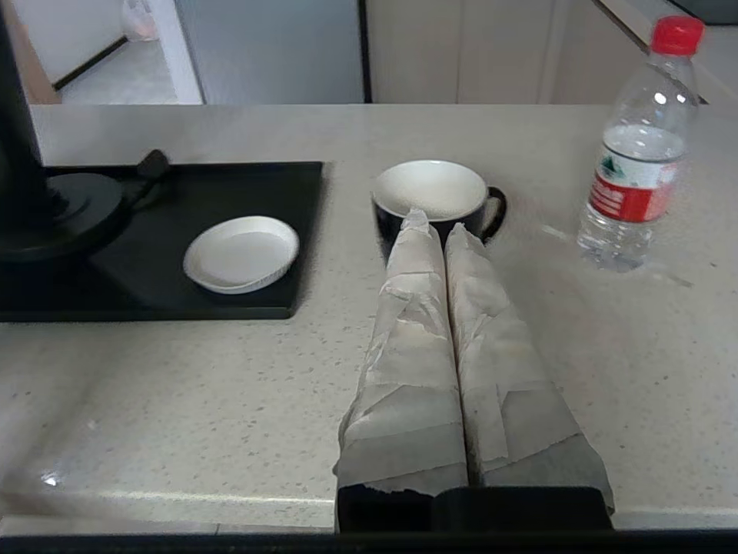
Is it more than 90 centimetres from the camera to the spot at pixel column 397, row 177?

no

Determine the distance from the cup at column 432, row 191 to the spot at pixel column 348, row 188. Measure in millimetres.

141

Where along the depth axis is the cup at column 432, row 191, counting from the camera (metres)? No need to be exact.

0.45

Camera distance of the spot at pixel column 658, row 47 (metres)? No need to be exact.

0.34

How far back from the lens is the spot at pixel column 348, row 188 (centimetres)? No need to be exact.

56

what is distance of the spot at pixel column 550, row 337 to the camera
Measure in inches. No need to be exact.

15

